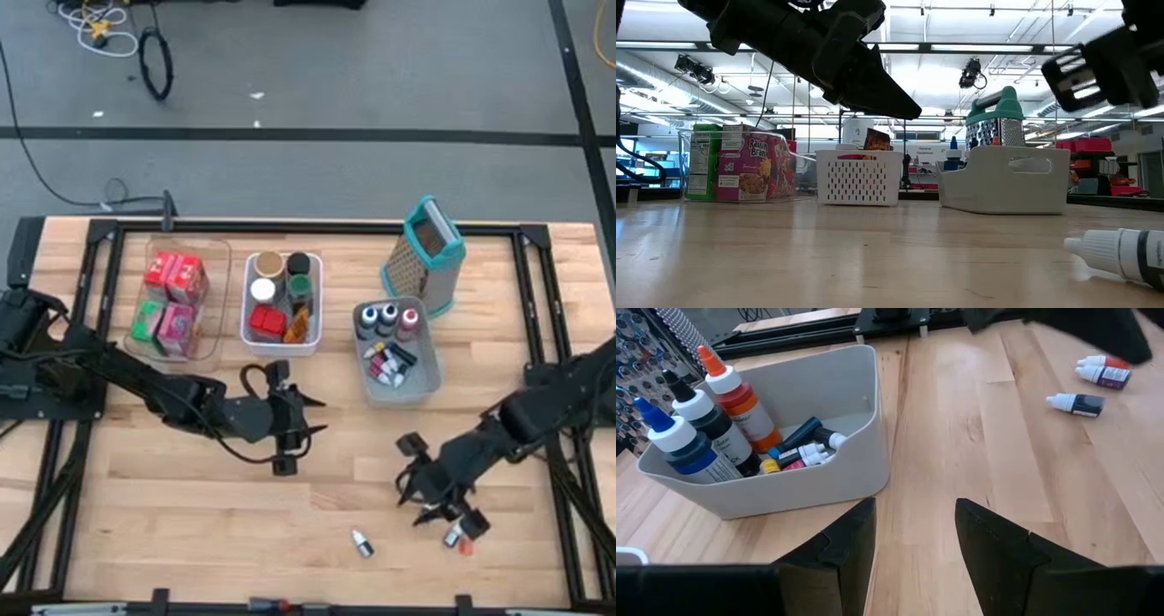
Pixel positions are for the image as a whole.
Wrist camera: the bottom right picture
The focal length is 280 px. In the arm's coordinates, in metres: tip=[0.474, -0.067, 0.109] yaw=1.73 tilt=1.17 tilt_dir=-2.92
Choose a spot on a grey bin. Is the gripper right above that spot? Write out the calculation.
Grey bin: pixel (787, 493)
Spot straight below the gripper: (933, 611)
Gap right in the picture ≈ -0.111 m
Gap up in the picture ≈ 0.087 m
Picture right, in the arm's axes = (cos(yaw), sin(yaw)) = (cos(1.73), sin(1.73)) = (-0.159, 0.987)
Picture up, in the arm's axes = (-sin(yaw), cos(yaw)) = (-0.987, -0.159)
Move = gap right × picture right + gap up × picture up = -0.111 × (-0.159, 0.987) + 0.087 × (-0.987, -0.159) = (-0.068, -0.123) m
New position = tip + move = (0.474, -0.067) + (-0.068, -0.123) = (0.406, -0.190) m
Distance to move = √((-0.068)² + (-0.123)²) = 0.141 m
Lined up (within 0.02 m)? 0.141 ≥ 0.02, so no
